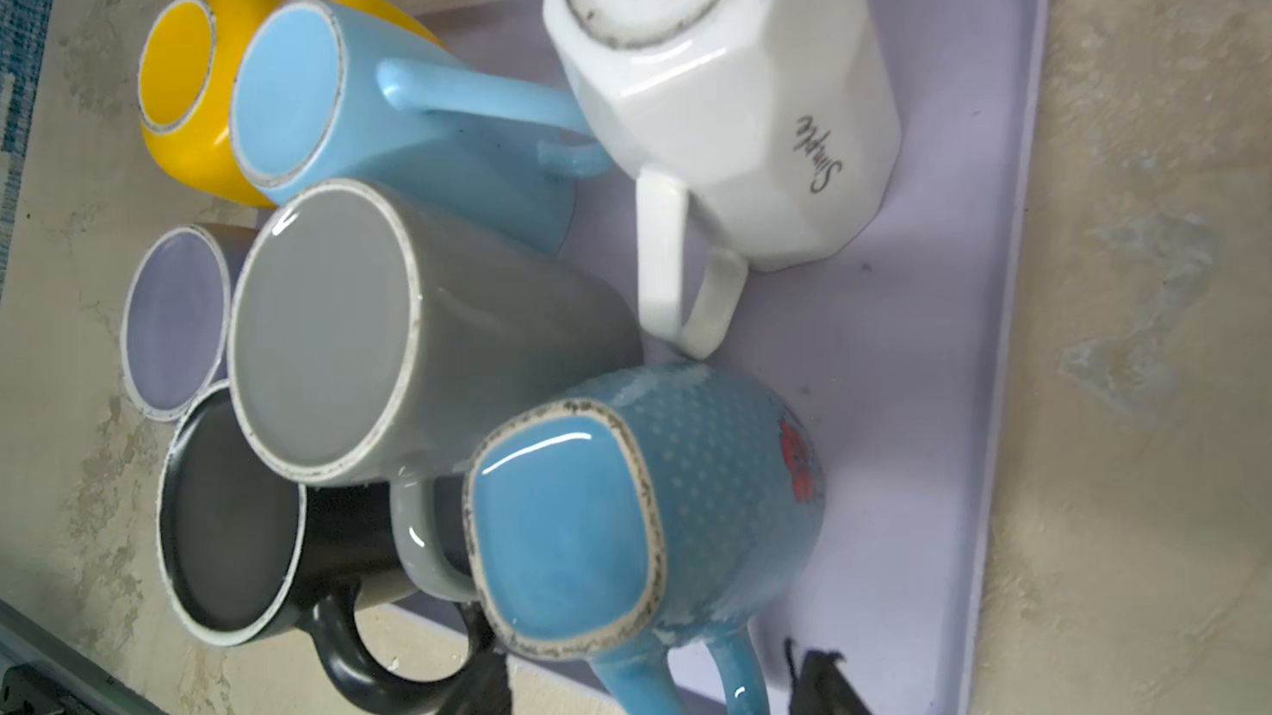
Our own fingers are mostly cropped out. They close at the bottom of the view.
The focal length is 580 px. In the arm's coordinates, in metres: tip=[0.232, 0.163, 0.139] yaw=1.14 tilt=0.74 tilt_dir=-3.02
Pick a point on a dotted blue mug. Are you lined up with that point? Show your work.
Dotted blue mug: at (641, 496)
Where the gripper would land if lowered straight down: (734, 617)
Error right in the image ≈ -0.009 m
Error up in the image ≈ 0.028 m
Image right, in the arm's axes = (cos(yaw), sin(yaw)) = (cos(1.14), sin(1.14)) = (0.418, 0.909)
Image up, in the arm's axes = (-sin(yaw), cos(yaw)) = (-0.909, 0.418)
Move = error right * image right + error up * image up = -0.009 * (0.418, 0.909) + 0.028 * (-0.909, 0.418) = (-0.029, 0.004) m
Target = tip + move = (0.232, 0.163) + (-0.029, 0.004) = (0.203, 0.167) m
Length of the move = sqrt((-0.029)^2 + 0.004^2) = 0.029 m
Lined up (within 0.02 m)? 0.029 >= 0.02, so no
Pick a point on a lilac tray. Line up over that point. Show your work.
Lilac tray: at (908, 301)
Where the gripper would land if lowered straight down: (734, 617)
Error right in the image ≈ 0.042 m
Error up in the image ≈ 0.083 m
Image right, in the arm's axes = (cos(yaw), sin(yaw)) = (cos(1.14), sin(1.14)) = (0.418, 0.909)
Image up, in the arm's axes = (-sin(yaw), cos(yaw)) = (-0.909, 0.418)
Move = error right * image right + error up * image up = 0.042 * (0.418, 0.909) + 0.083 * (-0.909, 0.418) = (-0.058, 0.073) m
Target = tip + move = (0.232, 0.163) + (-0.058, 0.073) = (0.174, 0.236) m
Length of the move = sqrt((-0.058)^2 + 0.073^2) = 0.093 m
Already lined up (within 0.02 m)? 0.093 >= 0.02, so no
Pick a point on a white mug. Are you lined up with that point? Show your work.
White mug: at (729, 31)
Where the gripper would land if lowered straight down: (734, 617)
Error right in the image ≈ 0.014 m
Error up in the image ≈ 0.113 m
Image right, in the arm's axes = (cos(yaw), sin(yaw)) = (cos(1.14), sin(1.14)) = (0.418, 0.909)
Image up, in the arm's axes = (-sin(yaw), cos(yaw)) = (-0.909, 0.418)
Move = error right * image right + error up * image up = 0.014 * (0.418, 0.909) + 0.113 * (-0.909, 0.418) = (-0.097, 0.060) m
Target = tip + move = (0.232, 0.163) + (-0.097, 0.060) = (0.135, 0.223) m
Length of the move = sqrt((-0.097)^2 + 0.060^2) = 0.114 m
Lined up (within 0.02 m)? 0.114 >= 0.02, so no
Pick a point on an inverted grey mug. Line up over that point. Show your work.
Inverted grey mug: at (335, 326)
Where the gripper would land if lowered straight down: (734, 617)
Error right in the image ≈ -0.094 m
Error up in the image ≈ 0.067 m
Image right, in the arm's axes = (cos(yaw), sin(yaw)) = (cos(1.14), sin(1.14)) = (0.418, 0.909)
Image up, in the arm's axes = (-sin(yaw), cos(yaw)) = (-0.909, 0.418)
Move = error right * image right + error up * image up = -0.094 * (0.418, 0.909) + 0.067 * (-0.909, 0.418) = (-0.100, -0.057) m
Target = tip + move = (0.232, 0.163) + (-0.100, -0.057) = (0.132, 0.106) m
Length of the move = sqrt((-0.100)^2 + (-0.057)^2) = 0.115 m
Already lined up (within 0.02 m)? 0.115 >= 0.02, so no
